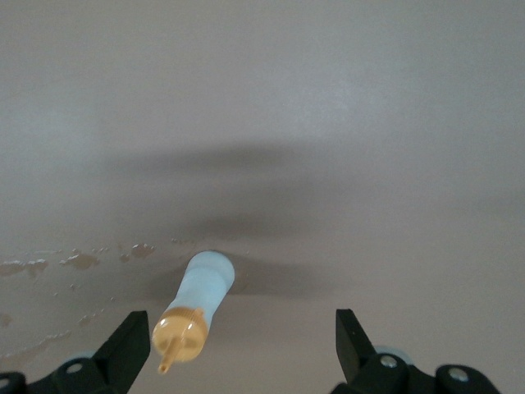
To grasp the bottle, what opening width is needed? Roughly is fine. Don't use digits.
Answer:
Fifty-one millimetres.
